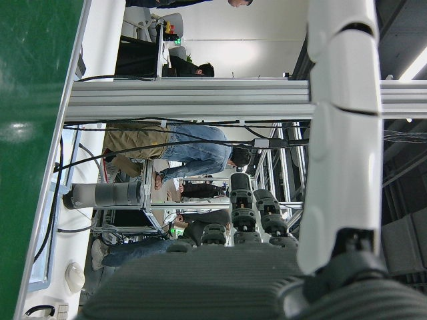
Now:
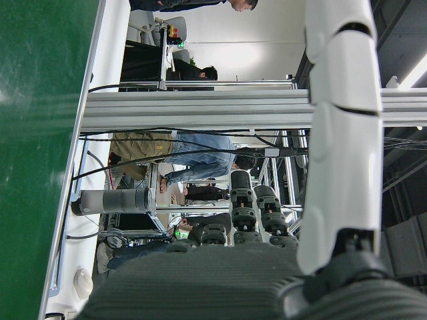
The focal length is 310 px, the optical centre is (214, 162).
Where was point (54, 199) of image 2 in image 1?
[35, 182]
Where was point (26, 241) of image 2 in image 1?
[4, 221]
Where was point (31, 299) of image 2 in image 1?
[10, 280]
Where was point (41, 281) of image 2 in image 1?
[21, 264]
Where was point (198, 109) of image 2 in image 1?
[188, 99]
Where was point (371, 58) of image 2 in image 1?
on the gripper
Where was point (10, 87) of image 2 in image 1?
out of view
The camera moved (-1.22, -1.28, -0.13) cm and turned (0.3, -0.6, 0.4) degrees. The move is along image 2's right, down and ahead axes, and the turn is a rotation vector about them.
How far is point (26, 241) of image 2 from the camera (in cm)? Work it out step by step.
Match in image 1: (4, 221)
Lens distortion: small
Without the rotation = (4, 221) rotated by (-0.3, 0.6, -0.4) degrees = (9, 224)
Disparity in x = 9 - 26 = -17 px
Pixels from centre = 9 - 214 = -205 px
Depth = (focal length * move right - pixels from centre * move ahead) / disparity = (310 * (-1.22) - (-205) * (-0.13)) / (-17) = (-378.2 - 26.65) / (-17) = -404.85 / (-17) = 23.8 cm
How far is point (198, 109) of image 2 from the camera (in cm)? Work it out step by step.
Match in image 1: (188, 99)
Lens distortion: small
Without the rotation = (188, 99) rotated by (-0.3, 0.6, -0.4) degrees = (191, 101)
Disparity in y = 101 - 109 = -8 px, too small to triangulate
Estimated depth: about 49.6 cm
